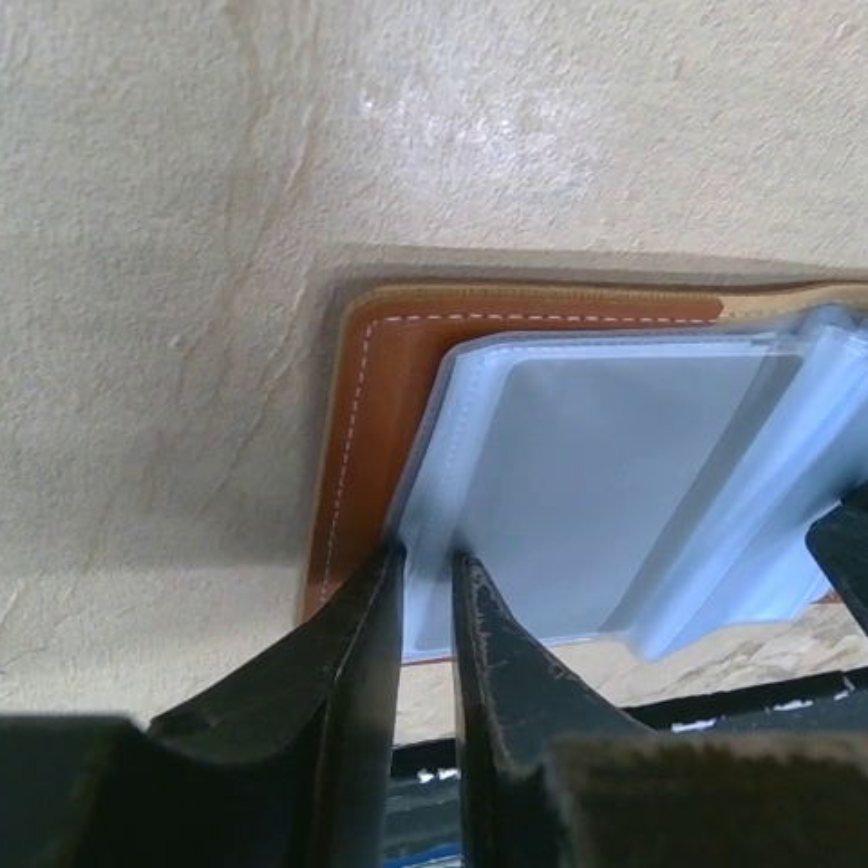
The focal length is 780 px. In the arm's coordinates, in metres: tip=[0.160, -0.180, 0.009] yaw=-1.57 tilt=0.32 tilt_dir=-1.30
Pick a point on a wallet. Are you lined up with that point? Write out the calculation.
Wallet: pixel (409, 320)
Going straight down, the gripper lands at: (424, 563)
Error right in the image ~ -0.001 m
Error up in the image ~ 0.057 m
Image right, in the arm's axes = (cos(yaw), sin(yaw)) = (cos(-1.57), sin(-1.57)) = (0.001, -1.000)
Image up, in the arm's axes = (-sin(yaw), cos(yaw)) = (1.000, 0.001)
Move = error right * image right + error up * image up = -0.001 * (0.001, -1.000) + 0.057 * (1.000, 0.001) = (0.057, 0.001) m
New position = tip + move = (0.160, -0.180) + (0.057, 0.001) = (0.217, -0.179) m
Distance to move = sqrt(0.057**2 + 0.001**2) = 0.057 m
Lined up (within 0.02 m)? 0.057 >= 0.02, so no
